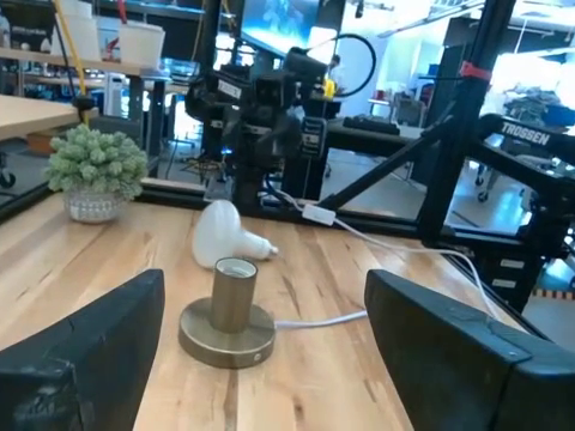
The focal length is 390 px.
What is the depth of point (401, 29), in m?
4.09
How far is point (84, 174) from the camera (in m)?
0.55
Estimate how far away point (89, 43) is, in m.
2.06
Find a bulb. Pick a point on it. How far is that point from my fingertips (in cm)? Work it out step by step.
Where the fingertips would meet: at (271, 287), depth ≈ 11.0 cm
Bulb: at (223, 240), depth ≈ 52.5 cm
Ahead = object depth − fingertip depth = 52.5 − 11.0 = 41.5 cm
Right of the fingertips ≈ -2.7 cm
Down from the fingertips ≈ 0.9 cm
Distance = √(ahead² + right² + down²) = √(41.5² + (-2.7)² + 0.9²) = 41.6 cm
